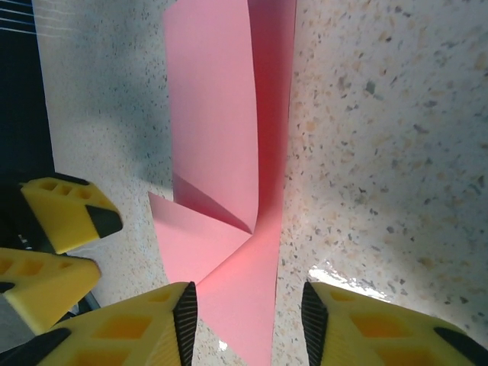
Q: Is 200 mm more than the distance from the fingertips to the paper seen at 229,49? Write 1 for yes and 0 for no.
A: 1
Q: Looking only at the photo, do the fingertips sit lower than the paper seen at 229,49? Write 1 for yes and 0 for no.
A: 1
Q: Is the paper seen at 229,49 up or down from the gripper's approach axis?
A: up
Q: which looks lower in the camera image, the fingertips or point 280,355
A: point 280,355
